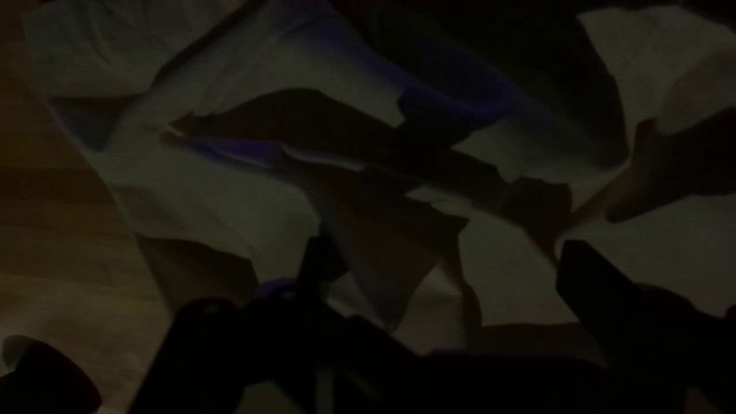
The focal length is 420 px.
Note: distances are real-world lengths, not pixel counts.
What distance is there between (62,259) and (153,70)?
205mm

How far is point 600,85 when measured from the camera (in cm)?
16.1

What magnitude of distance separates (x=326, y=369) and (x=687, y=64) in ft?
0.52

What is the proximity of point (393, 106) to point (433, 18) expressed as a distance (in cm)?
3.8

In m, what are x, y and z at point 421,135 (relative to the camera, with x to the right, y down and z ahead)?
(0.024, -0.032, 0.190)

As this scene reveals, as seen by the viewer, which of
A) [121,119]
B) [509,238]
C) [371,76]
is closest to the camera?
[371,76]

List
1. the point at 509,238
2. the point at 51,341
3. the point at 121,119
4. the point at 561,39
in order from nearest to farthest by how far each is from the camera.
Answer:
1. the point at 561,39
2. the point at 509,238
3. the point at 121,119
4. the point at 51,341

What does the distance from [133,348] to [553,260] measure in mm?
348

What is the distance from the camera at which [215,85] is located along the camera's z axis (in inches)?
7.88

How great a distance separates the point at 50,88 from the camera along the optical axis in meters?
0.23

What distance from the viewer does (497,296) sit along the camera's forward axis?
8.86 inches

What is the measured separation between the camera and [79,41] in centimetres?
21.3

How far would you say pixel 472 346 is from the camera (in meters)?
0.25

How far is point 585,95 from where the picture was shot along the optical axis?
0.538 feet

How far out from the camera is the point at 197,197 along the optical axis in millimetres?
242

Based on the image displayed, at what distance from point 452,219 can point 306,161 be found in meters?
0.08

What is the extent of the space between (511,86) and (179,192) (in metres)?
0.19

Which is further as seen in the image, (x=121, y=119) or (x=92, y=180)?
(x=92, y=180)

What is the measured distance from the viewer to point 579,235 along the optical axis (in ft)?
0.63

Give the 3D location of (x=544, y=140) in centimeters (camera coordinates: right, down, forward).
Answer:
(7.2, -2.7, 17.4)

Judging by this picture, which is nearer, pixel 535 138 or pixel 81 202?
pixel 535 138

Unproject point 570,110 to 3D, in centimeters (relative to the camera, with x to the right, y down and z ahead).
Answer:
(8.0, -3.9, 16.8)

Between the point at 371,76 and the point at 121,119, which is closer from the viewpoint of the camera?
the point at 371,76
